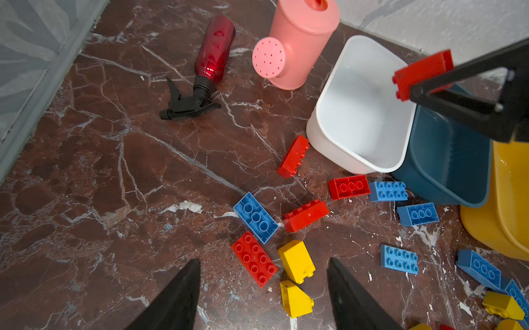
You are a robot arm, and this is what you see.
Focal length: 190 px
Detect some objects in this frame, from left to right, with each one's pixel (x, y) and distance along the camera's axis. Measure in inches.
1. red spray bottle: [210, 63]; 11.6 in
2. blue toy brick: [259, 221]; 10.3 in
3. yellow toy brick: [296, 303]; 9.2 in
4. yellow toy brick: [298, 264]; 9.7 in
5. white plastic bin: [357, 121]; 14.8 in
6. blue toy brick: [382, 191]; 12.8 in
7. blue toy brick: [392, 258]; 12.0 in
8. blue toy brick: [417, 214]; 12.7 in
9. blue plastic bin: [446, 162]; 15.7 in

